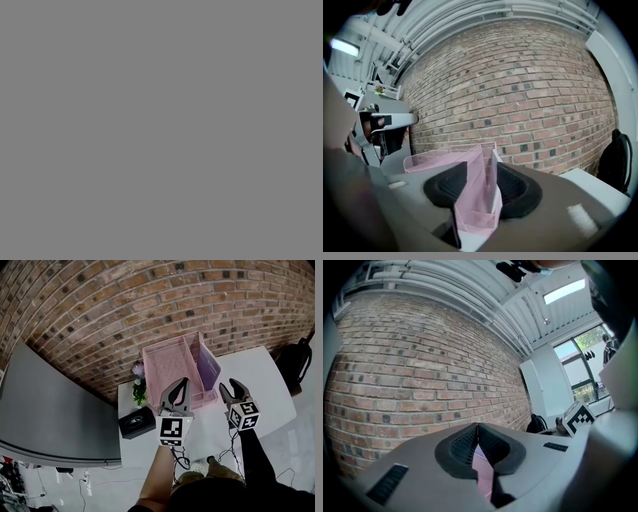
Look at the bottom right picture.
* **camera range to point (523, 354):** 2.047 m
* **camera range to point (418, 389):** 0.312 m
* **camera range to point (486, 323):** 1.136 m
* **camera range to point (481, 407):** 0.540 m
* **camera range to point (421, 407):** 0.301 m
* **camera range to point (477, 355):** 0.706 m
